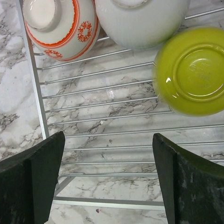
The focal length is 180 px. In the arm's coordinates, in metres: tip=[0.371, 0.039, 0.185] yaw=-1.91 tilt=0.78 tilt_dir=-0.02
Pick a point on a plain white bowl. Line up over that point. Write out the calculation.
Plain white bowl: pixel (141, 18)
Spot straight below the gripper: (141, 111)
Gap right in the picture ≈ 0.017 m
Gap up in the picture ≈ 0.111 m
Picture right, in the arm's axes = (cos(yaw), sin(yaw)) = (cos(-1.91), sin(-1.91)) = (-0.333, -0.943)
Picture up, in the arm's axes = (-sin(yaw), cos(yaw)) = (0.943, -0.333)
Move = gap right · picture right + gap up · picture up = 0.017 · (-0.333, -0.943) + 0.111 · (0.943, -0.333) = (0.099, -0.053) m
Target = tip + move = (0.371, 0.039) + (0.099, -0.053) = (0.470, -0.014) m
Length of the move = √(0.099² + (-0.053)²) = 0.112 m
Lined up before the move (within 0.02 m)? 0.112 ≥ 0.02, so no
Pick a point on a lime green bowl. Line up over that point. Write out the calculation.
Lime green bowl: pixel (202, 70)
Spot straight below the gripper: (141, 111)
Gap right in the picture ≈ 0.079 m
Gap up in the picture ≈ 0.056 m
Picture right, in the arm's axes = (cos(yaw), sin(yaw)) = (cos(-1.91), sin(-1.91)) = (-0.333, -0.943)
Picture up, in the arm's axes = (-sin(yaw), cos(yaw)) = (0.943, -0.333)
Move = gap right · picture right + gap up · picture up = 0.079 · (-0.333, -0.943) + 0.056 · (0.943, -0.333) = (0.027, -0.093) m
Target = tip + move = (0.371, 0.039) + (0.027, -0.093) = (0.398, -0.054) m
Length of the move = √(0.027² + (-0.093)²) = 0.097 m
Lined up before the move (within 0.02 m)? 0.097 ≥ 0.02, so no
